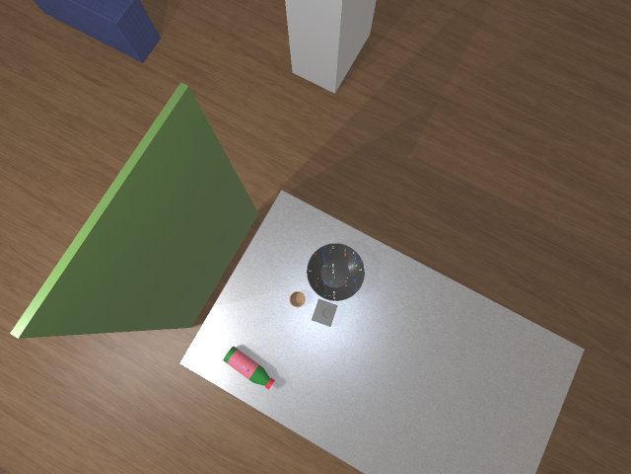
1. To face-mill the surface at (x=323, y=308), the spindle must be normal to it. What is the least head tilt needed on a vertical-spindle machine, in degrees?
6 degrees
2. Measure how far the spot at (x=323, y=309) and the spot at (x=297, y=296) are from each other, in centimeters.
9.0 cm
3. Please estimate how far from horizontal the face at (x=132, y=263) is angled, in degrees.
90 degrees
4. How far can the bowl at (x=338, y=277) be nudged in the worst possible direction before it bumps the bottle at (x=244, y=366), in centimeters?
25.9 cm
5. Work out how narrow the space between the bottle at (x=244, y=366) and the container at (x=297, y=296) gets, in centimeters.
19.0 cm
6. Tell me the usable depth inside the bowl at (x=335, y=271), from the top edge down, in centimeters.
4.0 cm
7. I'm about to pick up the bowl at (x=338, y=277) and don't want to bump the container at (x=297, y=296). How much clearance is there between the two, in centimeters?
3.5 cm
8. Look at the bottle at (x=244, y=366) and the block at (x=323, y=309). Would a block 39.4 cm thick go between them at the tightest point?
no
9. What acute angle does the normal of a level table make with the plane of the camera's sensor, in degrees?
78 degrees
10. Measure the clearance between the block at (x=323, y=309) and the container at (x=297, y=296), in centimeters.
3.5 cm
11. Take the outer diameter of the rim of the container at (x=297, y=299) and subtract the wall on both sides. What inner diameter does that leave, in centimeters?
4.1 cm
